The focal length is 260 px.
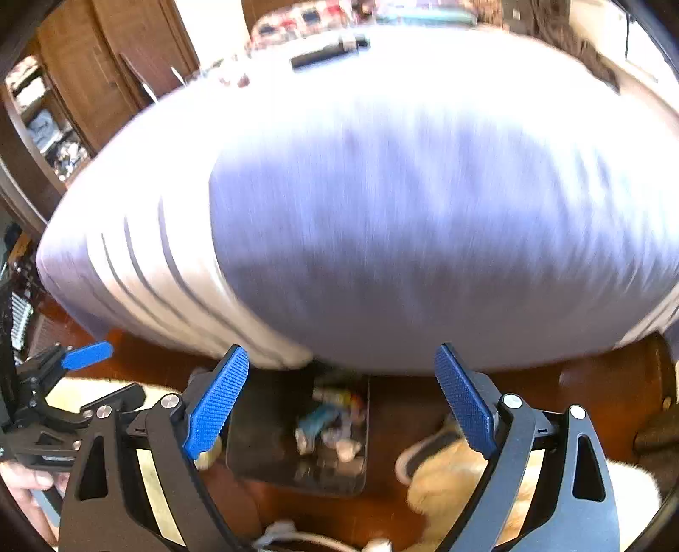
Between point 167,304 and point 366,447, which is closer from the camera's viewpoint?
point 167,304

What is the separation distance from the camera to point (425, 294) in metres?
0.137

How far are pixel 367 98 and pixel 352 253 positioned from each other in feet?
0.321

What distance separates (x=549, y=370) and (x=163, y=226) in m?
0.699

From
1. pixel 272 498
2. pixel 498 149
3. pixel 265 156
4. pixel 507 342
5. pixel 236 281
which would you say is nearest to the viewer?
pixel 498 149

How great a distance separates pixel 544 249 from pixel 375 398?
45.3cm

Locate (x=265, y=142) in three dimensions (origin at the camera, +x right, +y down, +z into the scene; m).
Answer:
(-0.042, -0.080, 0.133)

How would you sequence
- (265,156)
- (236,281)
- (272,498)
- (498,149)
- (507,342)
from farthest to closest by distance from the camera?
(272,498)
(507,342)
(236,281)
(265,156)
(498,149)

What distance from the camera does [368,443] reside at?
430 mm

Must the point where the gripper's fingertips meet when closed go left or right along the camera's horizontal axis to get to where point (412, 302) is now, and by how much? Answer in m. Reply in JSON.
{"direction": "right", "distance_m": 0.041}

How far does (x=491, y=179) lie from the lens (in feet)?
0.343

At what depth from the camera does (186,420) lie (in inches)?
2.47

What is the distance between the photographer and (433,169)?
0.111 m

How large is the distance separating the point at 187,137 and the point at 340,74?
0.470 feet

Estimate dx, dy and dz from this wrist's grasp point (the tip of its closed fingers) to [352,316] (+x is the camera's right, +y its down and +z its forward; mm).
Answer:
(8, -13, 37)

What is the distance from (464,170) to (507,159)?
2.7 cm

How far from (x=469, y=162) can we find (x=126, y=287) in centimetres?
29.9

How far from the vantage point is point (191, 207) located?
0.142 meters

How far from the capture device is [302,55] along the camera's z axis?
9.47 inches

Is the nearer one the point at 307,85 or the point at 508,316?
the point at 508,316

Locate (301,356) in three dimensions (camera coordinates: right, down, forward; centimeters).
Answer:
(-4.5, 9.3, 30.3)

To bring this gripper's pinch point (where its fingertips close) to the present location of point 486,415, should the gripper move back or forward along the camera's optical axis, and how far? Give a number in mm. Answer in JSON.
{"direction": "back", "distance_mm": 67}

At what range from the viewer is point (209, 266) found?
0.152 meters

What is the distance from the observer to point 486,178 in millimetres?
105

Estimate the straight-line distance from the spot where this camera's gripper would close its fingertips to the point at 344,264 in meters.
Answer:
0.044

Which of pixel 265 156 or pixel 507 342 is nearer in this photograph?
pixel 265 156

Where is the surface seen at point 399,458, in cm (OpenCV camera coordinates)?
(11.8, 34.5, 40.8)
